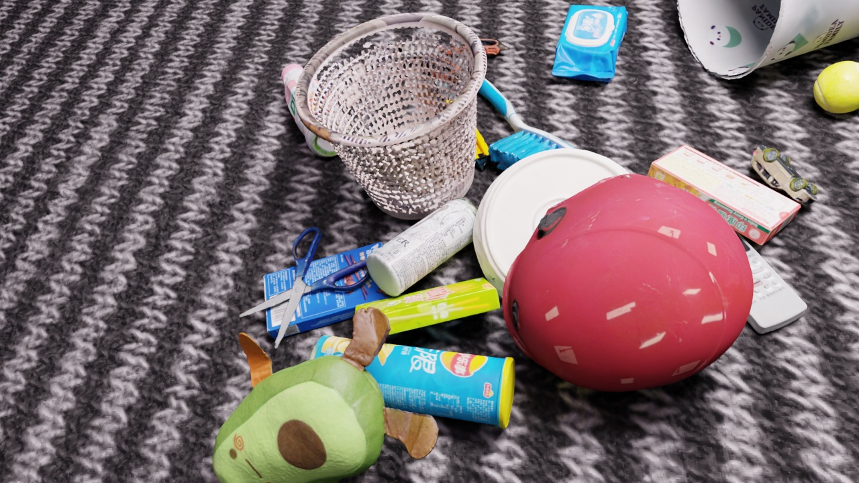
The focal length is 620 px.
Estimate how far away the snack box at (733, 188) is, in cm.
73.7
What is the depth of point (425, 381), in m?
0.62
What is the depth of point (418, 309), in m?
0.68
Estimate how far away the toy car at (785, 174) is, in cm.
73.9
